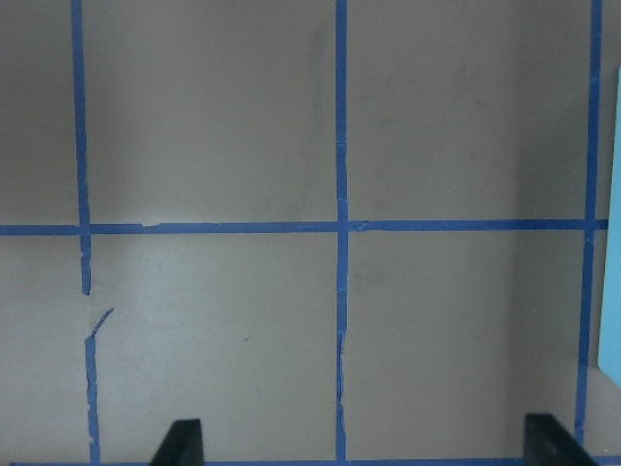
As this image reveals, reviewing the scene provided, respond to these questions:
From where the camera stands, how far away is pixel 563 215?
1.643 feet

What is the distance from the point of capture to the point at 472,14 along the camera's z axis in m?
0.484

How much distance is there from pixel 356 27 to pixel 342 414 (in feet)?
1.224

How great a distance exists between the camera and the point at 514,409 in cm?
52.0

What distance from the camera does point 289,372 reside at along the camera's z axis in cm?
51.9

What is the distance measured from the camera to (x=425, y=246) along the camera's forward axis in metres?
0.505

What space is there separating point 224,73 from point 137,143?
0.106 meters

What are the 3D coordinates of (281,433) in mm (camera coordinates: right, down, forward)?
(-29, 201, 525)

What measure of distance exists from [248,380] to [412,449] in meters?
0.179

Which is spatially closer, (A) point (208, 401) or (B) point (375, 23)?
(B) point (375, 23)

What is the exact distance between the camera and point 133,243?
20.06 inches

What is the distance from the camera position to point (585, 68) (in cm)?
48.7

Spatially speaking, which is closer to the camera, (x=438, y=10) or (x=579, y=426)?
(x=438, y=10)

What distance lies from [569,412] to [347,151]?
34.2cm

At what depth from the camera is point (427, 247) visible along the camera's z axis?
0.505 metres

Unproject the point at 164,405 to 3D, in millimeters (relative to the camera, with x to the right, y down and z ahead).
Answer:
(-145, 171, 524)

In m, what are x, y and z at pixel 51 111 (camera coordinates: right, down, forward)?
(-0.242, -0.114, 0.499)

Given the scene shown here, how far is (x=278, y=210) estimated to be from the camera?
504mm

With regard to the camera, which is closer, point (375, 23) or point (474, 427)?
point (375, 23)

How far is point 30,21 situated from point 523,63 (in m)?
0.460

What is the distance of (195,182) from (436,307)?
26.2 centimetres
